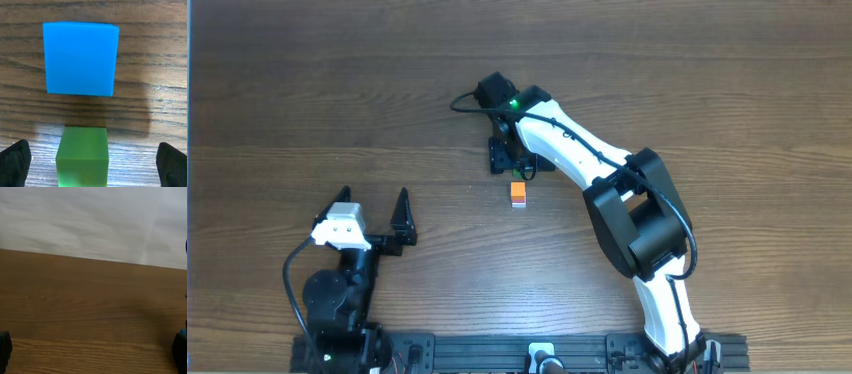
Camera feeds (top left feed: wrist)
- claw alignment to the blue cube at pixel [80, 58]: Left 0.4cm; up 5.7cm.
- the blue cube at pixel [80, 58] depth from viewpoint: 6.2cm.
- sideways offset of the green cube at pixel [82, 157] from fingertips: Left 0.5cm.
